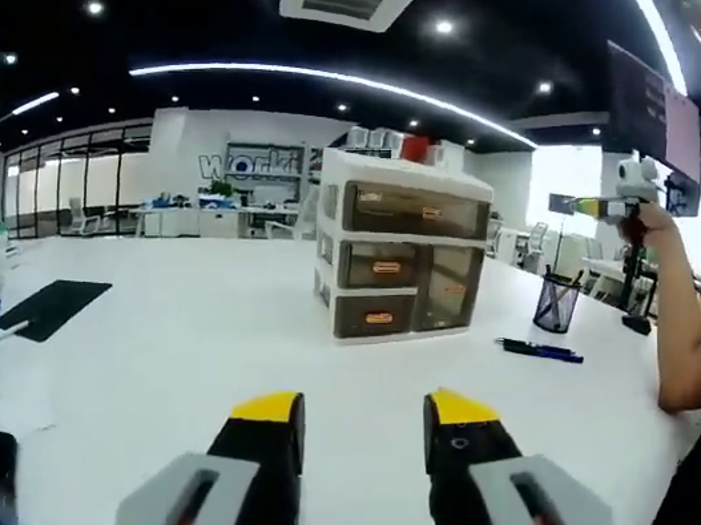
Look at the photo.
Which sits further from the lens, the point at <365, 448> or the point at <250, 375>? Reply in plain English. The point at <250, 375> is more distant.
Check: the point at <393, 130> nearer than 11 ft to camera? No
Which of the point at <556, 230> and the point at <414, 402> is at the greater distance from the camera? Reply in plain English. The point at <556, 230> is more distant.
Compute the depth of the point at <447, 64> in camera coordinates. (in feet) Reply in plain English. I'd say 9.0 ft.
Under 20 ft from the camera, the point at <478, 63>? Yes
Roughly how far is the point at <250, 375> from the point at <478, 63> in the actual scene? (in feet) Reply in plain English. I'd say 12.4 ft.
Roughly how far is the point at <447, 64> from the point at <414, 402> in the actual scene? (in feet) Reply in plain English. They're about 12.5 ft apart.
